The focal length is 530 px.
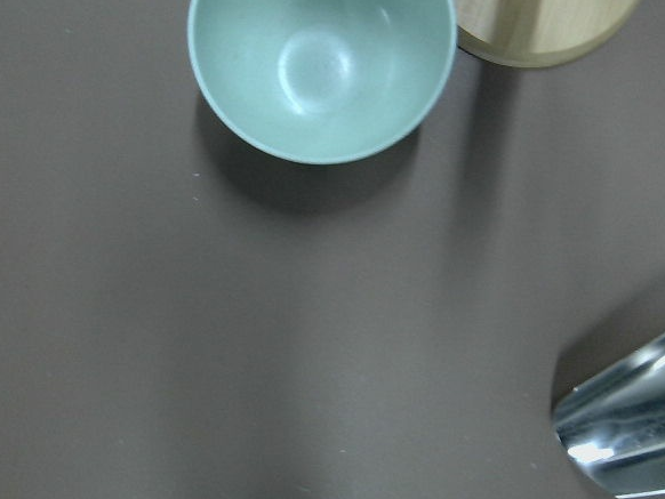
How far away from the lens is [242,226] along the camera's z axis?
317mm

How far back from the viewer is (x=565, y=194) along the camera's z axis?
0.316m

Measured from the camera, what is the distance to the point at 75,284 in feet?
1.041

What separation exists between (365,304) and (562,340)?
4.75 inches

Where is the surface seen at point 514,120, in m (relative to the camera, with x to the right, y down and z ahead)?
(0.110, -0.078, 0.317)

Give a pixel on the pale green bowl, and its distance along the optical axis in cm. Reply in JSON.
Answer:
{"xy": [321, 62], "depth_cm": 31.4}

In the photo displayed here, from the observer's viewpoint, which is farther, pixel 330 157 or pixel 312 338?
pixel 312 338

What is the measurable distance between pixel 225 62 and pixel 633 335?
28.7cm

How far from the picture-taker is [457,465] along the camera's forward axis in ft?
1.037

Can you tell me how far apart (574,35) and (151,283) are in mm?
293

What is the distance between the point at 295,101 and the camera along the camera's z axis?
31.4 cm

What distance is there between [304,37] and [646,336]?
27.3 cm

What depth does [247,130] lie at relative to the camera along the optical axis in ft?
0.897

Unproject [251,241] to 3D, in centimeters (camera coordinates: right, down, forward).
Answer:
(-4.8, -0.5, 31.7)

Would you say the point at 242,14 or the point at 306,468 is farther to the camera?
the point at 306,468

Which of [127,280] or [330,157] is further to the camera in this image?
[127,280]

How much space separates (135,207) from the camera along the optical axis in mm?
317

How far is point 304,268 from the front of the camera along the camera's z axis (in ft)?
1.039
